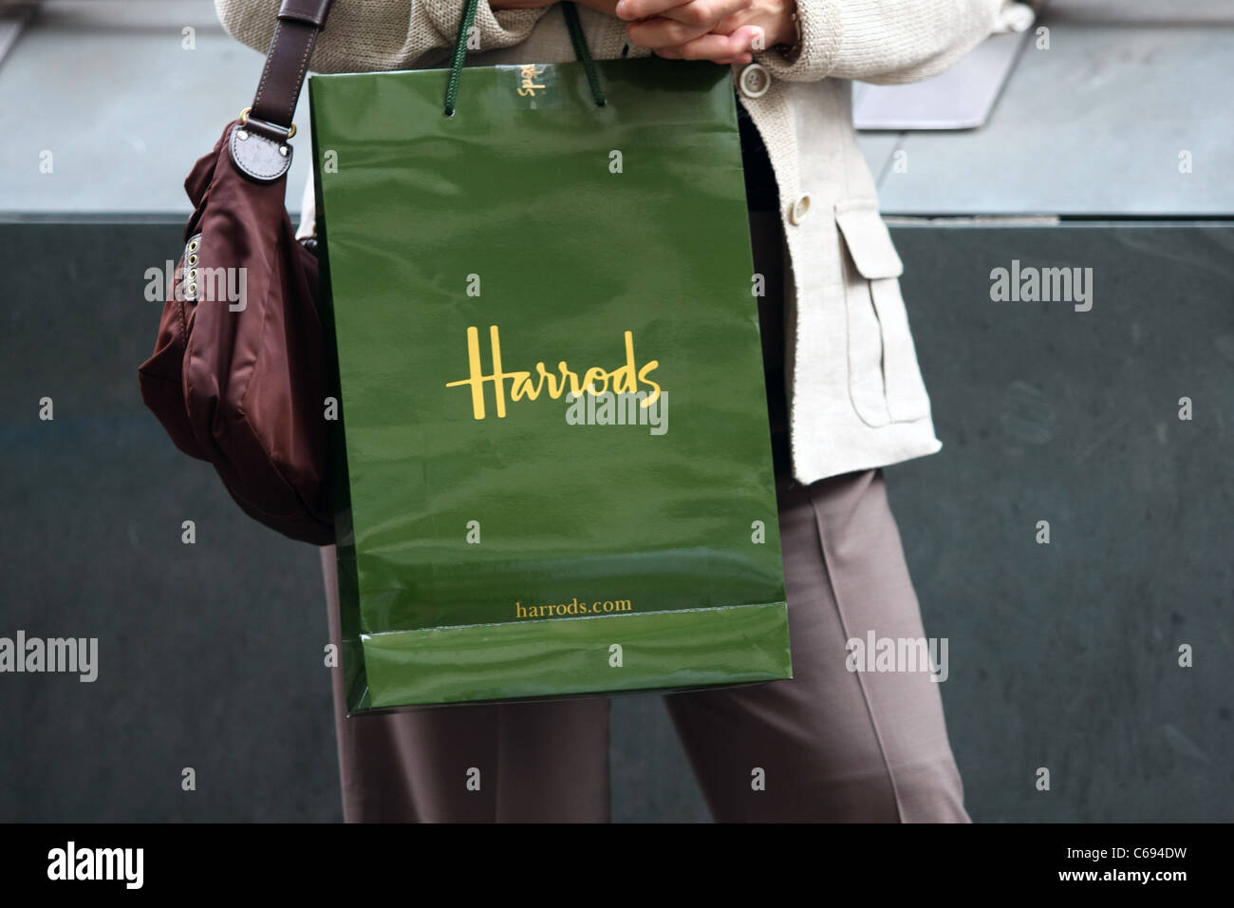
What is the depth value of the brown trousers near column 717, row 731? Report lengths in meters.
approximately 1.468 meters
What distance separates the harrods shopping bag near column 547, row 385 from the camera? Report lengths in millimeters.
approximately 1267 millimeters
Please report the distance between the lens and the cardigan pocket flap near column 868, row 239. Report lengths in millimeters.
approximately 1427 millimeters
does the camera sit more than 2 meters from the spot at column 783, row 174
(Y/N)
N
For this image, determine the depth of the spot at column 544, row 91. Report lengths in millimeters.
approximately 1261 millimeters
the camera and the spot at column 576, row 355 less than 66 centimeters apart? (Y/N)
N
